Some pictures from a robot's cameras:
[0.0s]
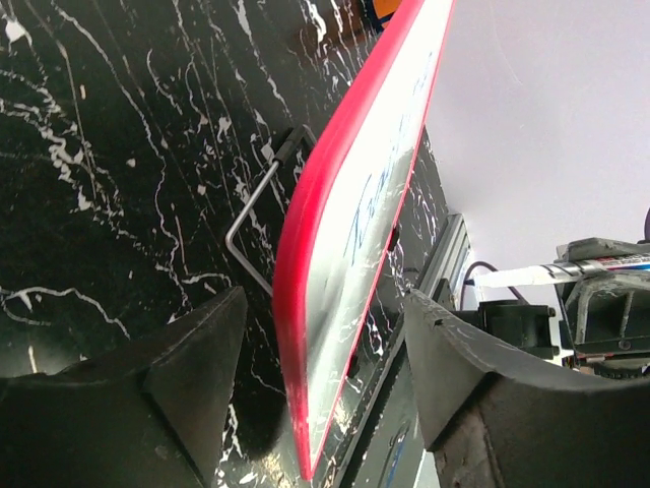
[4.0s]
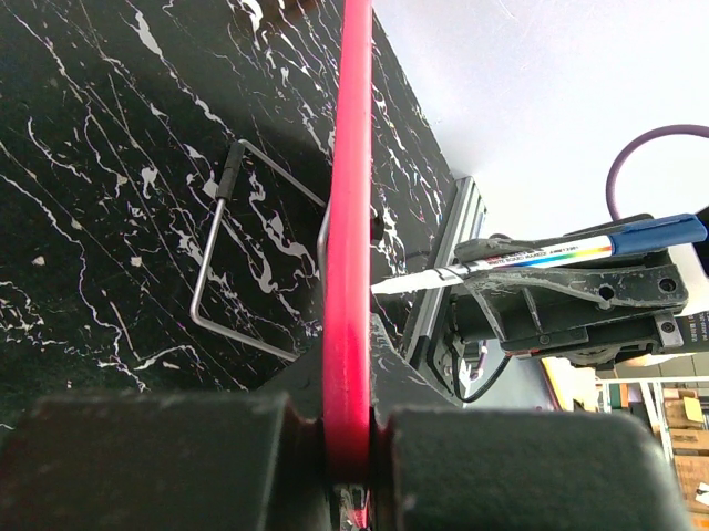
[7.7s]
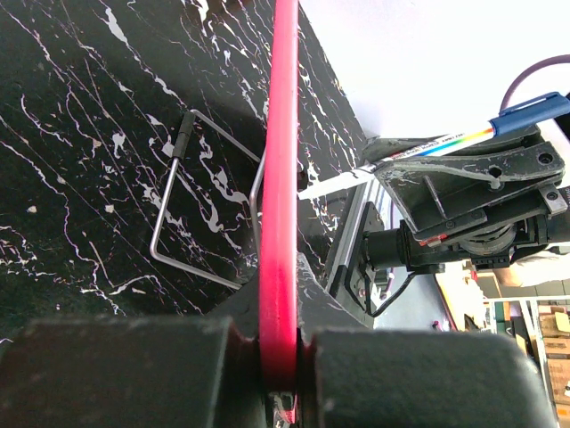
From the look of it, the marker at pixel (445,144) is 20.8 centimetres from the camera.
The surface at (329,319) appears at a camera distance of 8.0 centimetres.
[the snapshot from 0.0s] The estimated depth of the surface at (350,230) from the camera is 12.8 centimetres.
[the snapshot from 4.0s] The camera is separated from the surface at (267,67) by 38.0 centimetres.
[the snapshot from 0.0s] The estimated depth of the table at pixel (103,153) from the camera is 20.7 centimetres.
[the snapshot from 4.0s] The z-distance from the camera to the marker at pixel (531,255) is 22.0 centimetres.
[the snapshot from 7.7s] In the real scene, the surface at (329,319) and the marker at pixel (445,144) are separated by 16.8 centimetres, point to point.
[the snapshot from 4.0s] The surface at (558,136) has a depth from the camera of 68.5 centimetres.
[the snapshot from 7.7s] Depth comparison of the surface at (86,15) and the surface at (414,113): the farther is the surface at (414,113).
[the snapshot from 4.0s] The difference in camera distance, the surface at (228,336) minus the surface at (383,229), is -19.8 centimetres.
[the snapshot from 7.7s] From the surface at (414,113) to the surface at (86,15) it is 62.0 centimetres.
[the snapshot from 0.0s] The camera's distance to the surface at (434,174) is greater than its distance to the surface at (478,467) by 61.0 centimetres.
